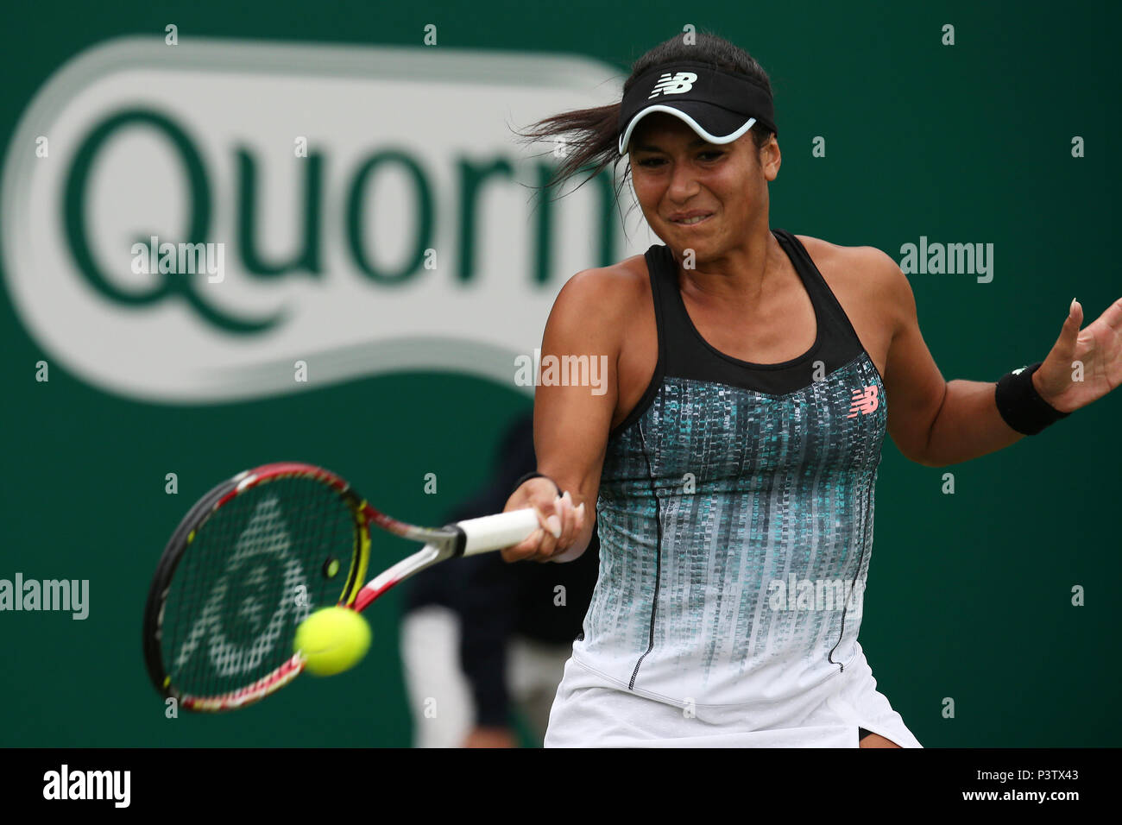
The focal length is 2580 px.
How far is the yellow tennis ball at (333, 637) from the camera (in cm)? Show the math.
Endpoints: (294, 641), (371, 641)
Physical size ~ 10.2 cm
Apparent size = 371 - 294 = 77 px
Depth = focal length * physical size / apparent size = 2580 * 10.2 / 77 = 341.8 cm
